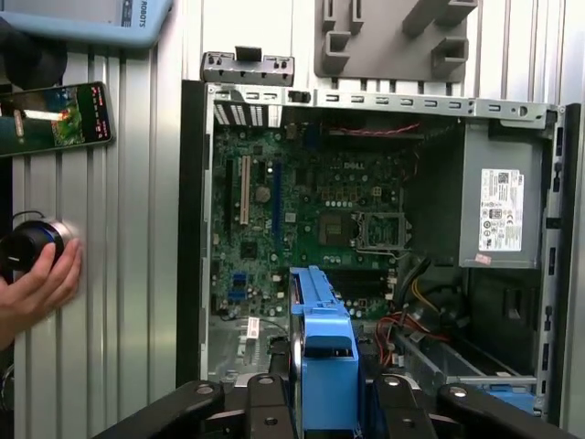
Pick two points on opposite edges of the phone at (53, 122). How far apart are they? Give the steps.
Actual span: about 7.9 cm
Edges: (49, 87), (57, 149)
Span in pixels = sqrt((57 - 49)^2 + (149 - 87)^2) = 63 px
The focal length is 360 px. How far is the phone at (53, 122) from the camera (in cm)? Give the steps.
Depth = focal length * actual span / span in pixels = 360 * 7.9 / 63 = 45.1 cm
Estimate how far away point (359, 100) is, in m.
0.314
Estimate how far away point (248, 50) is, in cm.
34.5
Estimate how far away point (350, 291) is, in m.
0.478
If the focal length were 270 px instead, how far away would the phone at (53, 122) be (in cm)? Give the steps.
Depth = focal length * actual span / span in pixels = 270 * 7.9 / 63 = 33.9 cm
